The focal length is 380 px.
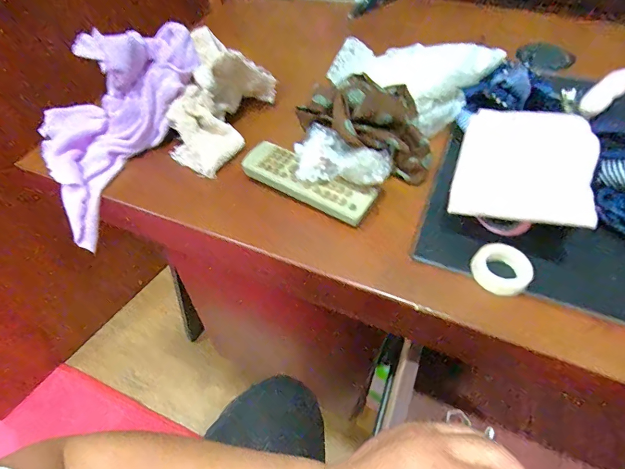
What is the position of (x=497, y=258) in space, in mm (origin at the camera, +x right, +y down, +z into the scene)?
(133, 17, 288)

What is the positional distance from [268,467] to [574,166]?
307 mm

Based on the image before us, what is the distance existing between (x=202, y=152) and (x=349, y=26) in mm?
360

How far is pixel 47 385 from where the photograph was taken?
0.972m

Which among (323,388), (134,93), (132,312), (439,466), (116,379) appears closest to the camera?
(439,466)

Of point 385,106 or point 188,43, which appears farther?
point 188,43

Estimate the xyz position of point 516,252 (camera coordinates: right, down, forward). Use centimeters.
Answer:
(14.5, 1.3, 28.7)

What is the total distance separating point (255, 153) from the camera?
34.9 cm

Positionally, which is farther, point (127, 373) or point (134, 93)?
point (127, 373)

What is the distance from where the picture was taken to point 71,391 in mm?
963

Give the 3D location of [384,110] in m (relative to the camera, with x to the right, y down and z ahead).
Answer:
(0.058, -0.103, 0.321)

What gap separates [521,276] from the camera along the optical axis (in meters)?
0.280

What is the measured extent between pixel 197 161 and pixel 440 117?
0.242 m

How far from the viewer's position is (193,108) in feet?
1.206

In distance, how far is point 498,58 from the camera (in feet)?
1.312

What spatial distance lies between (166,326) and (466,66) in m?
0.948

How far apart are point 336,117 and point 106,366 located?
0.992 metres

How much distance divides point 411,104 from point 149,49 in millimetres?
262

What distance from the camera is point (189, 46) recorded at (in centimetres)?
38.0

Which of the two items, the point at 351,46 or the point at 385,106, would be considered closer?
the point at 385,106

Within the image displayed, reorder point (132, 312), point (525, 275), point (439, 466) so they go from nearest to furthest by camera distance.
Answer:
point (439, 466), point (525, 275), point (132, 312)

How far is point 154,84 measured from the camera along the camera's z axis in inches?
14.17

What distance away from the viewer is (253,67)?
0.387 metres
